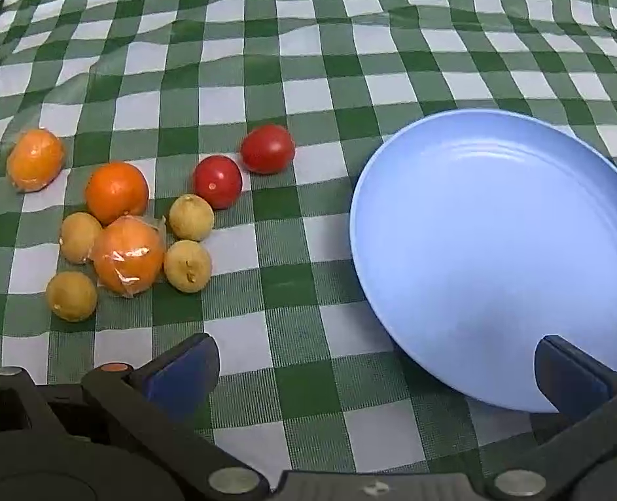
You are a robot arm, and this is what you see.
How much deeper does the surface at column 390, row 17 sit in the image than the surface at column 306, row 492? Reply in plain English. The surface at column 390, row 17 is farther from the camera than the surface at column 306, row 492 by 0.320 metres.
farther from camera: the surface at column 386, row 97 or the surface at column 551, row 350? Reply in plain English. Of the surface at column 386, row 97 and the surface at column 551, row 350, the one with the larger depth is the surface at column 386, row 97.
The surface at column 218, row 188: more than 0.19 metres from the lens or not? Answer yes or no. Yes
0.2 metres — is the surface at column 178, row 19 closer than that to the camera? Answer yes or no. No
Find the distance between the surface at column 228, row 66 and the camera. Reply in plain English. In this image, the depth of the surface at column 228, row 66 is roughly 0.348 metres.
